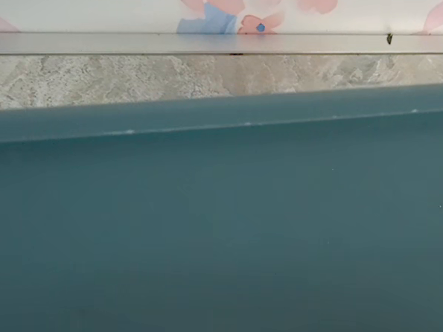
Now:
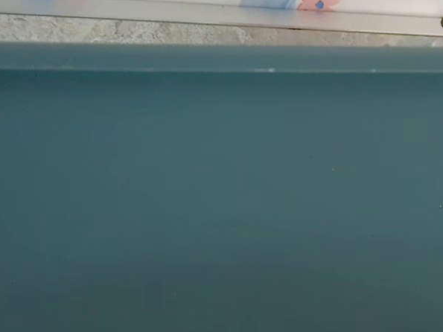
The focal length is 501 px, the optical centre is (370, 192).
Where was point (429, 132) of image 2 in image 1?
[314, 187]
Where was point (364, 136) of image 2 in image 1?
[239, 198]
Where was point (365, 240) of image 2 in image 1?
[233, 318]
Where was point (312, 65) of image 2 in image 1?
[183, 121]
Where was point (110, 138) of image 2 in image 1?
out of view
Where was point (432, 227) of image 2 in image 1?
[311, 297]
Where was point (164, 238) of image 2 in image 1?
out of view
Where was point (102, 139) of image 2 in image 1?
out of view
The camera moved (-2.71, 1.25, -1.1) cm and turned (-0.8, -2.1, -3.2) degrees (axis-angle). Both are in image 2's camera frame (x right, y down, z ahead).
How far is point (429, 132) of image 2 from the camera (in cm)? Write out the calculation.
In image 1: (314, 187)
Lens distortion: small
Corrected for the turn = (314, 187) rotated by (0.8, 2.1, 3.2) degrees = (333, 177)
Parallax in x = 333 - 429 = -96 px
Pixels from centre = 333 - 370 = -37 px
Depth = (focal length * move right - pixels from centre * move ahead) / parallax = (501 * (-2.71) - (-37) * (-1.1)) / (-96) = (-1357.71 - 40.7) / (-96) = -1398.41 / (-96) = 14.6 cm
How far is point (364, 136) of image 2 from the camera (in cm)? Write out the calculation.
In image 1: (239, 198)
Lens distortion: small
Corrected for the turn = (239, 198) rotated by (0.8, 2.1, 3.2) degrees = (258, 184)
Parallax in x = 258 - 364 = -106 px
Pixels from centre = 258 - 370 = -112 px
Depth = (focal length * move right - pixels from centre * move ahead) / parallax = (501 * (-2.71) - (-112) * (-1.1)) / (-106) = (-1357.71 - 123.2) / (-106) = -1480.91 / (-106) = 14.0 cm
